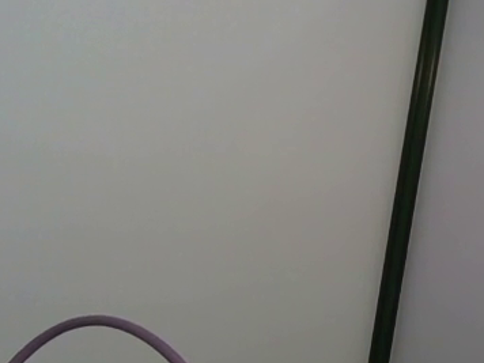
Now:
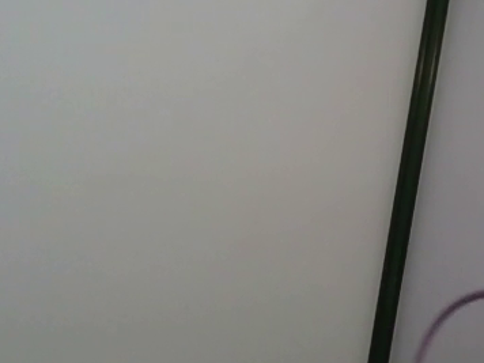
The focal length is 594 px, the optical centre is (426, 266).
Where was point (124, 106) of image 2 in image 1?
[127, 114]
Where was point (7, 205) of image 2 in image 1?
[13, 213]
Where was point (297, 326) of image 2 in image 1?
[298, 328]
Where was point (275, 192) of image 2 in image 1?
[276, 196]
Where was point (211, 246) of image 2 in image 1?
[213, 251]
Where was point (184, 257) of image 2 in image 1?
[186, 262]
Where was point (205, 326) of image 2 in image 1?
[208, 329]
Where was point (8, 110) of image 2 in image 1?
[14, 120]
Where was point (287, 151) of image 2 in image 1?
[288, 156]
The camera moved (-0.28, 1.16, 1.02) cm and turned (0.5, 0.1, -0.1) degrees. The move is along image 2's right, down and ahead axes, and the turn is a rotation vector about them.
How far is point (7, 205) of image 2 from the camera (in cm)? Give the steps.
In image 1: (13, 213)
Lens distortion: too large to triangulate
Estimated depth ≈ 59.4 cm
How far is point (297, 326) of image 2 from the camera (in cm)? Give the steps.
In image 1: (298, 328)
Lens distortion: small
With the camera's turn undone = (298, 328) rotated by (-0.5, -0.1, 0.1) degrees = (297, 333)
Parallax in y = 333 − 326 = 7 px, too small to triangulate
Estimated depth ≈ 93.8 cm
